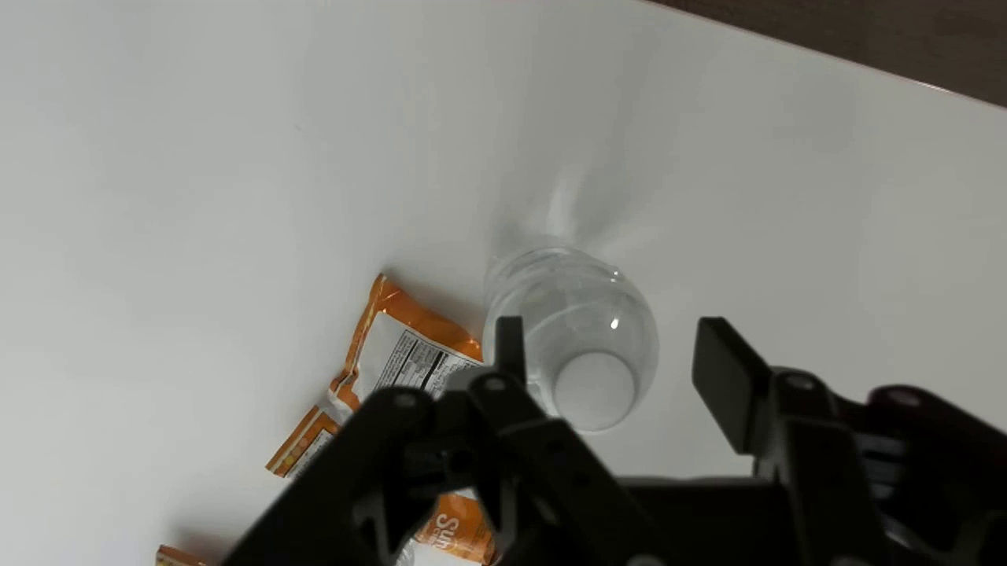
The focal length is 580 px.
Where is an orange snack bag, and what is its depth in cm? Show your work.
Position in the image: (316, 429)
Opposite edges: (279, 476), (328, 415)
Apparent span = sqrt((328 - 279)^2 + (476 - 415)^2) = 78 px
Real span: about 4.8 cm
Depth = focal length * real span / apparent span = 580 * 4.8 / 78 = 35.7 cm
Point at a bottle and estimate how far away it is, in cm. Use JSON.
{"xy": [617, 368], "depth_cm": 16.8}
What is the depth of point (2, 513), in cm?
36.8
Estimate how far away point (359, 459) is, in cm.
9.8
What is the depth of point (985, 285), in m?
0.363
